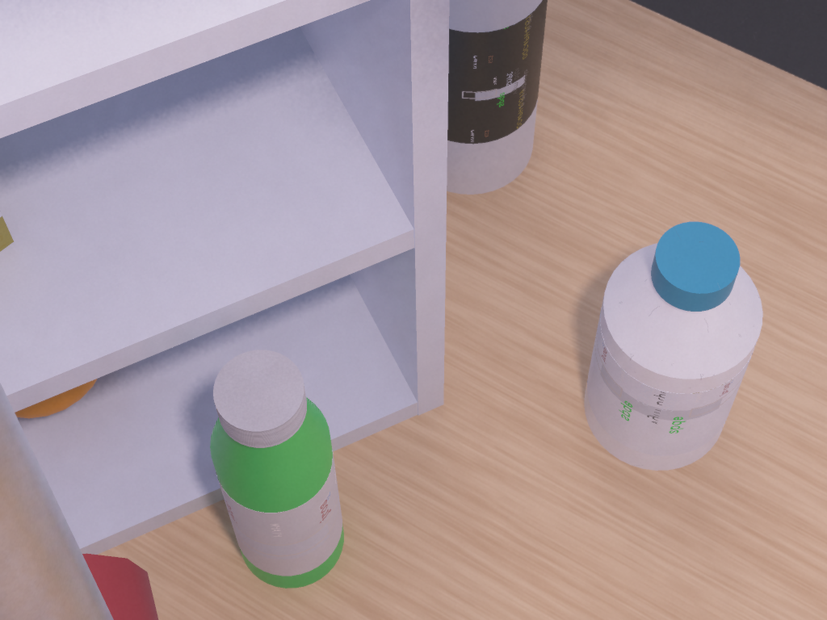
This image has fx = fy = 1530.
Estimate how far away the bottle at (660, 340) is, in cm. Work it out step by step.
Physical size: about 5.8 cm
Opposite edges: (599, 318), (744, 372)
Apparent size = sqrt((744 - 599)^2 + (372 - 318)^2) = 155 px
Depth = focal length * physical size / apparent size = 1530 * 5.8 / 155 = 57.3 cm
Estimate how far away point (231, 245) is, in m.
0.518
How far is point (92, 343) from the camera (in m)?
0.500
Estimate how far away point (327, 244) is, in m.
0.517
